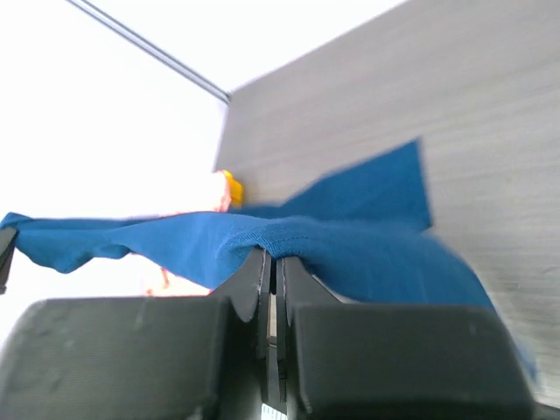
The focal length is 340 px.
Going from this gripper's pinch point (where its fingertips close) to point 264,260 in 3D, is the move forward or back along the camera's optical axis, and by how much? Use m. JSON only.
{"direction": "back", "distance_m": 0.027}

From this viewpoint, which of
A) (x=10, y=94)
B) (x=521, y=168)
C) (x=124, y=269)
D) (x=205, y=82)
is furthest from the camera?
(x=205, y=82)

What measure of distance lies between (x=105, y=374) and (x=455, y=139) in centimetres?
59.7

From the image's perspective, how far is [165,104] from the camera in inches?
39.60

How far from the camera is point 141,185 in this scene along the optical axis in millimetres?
939

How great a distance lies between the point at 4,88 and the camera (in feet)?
2.421

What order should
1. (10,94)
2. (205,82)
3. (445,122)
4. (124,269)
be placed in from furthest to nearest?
(205,82) > (124,269) > (10,94) > (445,122)

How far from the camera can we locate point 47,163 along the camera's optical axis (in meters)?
0.786

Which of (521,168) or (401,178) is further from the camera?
(401,178)

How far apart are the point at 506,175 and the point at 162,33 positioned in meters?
0.881

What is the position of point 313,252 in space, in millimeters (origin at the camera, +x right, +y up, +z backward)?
(13, -17, -138)

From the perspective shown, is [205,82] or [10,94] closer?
[10,94]

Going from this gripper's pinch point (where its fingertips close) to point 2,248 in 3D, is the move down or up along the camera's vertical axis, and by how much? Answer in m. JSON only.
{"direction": "down", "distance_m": 0.031}

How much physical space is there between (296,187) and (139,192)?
0.455 meters

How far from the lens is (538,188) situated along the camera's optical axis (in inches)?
17.23

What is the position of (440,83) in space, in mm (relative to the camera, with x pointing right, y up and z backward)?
(274, 217, -585)

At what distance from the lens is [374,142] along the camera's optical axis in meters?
0.647

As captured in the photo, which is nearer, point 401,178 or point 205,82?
point 401,178

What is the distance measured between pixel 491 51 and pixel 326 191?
0.346 m

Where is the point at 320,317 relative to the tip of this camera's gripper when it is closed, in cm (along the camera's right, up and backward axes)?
(0.8, 0.5, 10.8)

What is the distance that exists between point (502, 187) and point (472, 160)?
61mm

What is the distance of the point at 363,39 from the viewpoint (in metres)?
0.754

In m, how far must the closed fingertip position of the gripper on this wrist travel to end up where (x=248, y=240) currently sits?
0.015

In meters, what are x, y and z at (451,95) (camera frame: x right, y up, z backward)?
(0.283, 0.189, -0.564)

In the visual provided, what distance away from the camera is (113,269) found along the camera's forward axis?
0.871 metres

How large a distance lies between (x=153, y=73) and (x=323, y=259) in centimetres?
101.6

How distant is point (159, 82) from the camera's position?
99.7cm
